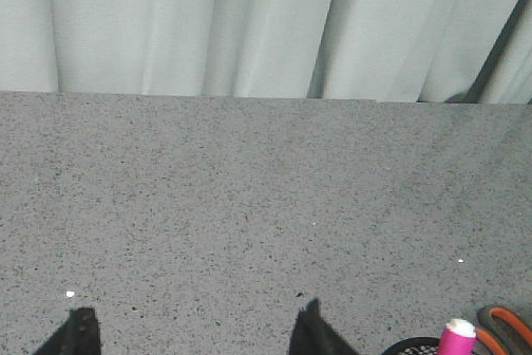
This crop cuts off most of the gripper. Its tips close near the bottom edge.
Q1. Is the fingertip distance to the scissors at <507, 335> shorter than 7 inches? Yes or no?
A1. No

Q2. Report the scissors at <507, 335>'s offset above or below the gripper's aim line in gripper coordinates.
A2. Down: 7.0 inches

